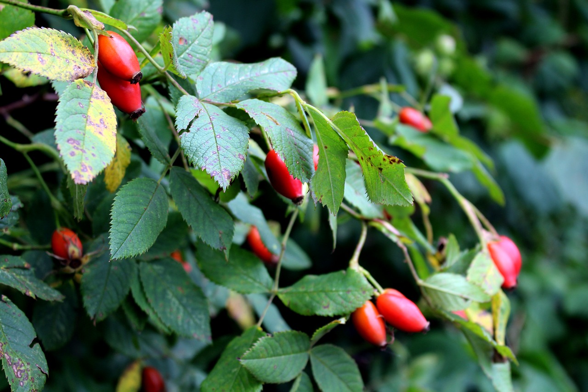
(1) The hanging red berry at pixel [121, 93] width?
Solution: 11 mm
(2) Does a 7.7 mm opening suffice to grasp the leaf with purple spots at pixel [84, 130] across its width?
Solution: no
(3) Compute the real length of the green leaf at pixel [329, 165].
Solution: 36 mm
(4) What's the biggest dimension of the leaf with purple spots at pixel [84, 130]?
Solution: 30 mm
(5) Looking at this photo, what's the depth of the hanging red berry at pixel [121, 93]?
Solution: 222 mm
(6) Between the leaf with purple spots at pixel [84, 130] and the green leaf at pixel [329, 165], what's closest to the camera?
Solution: the leaf with purple spots
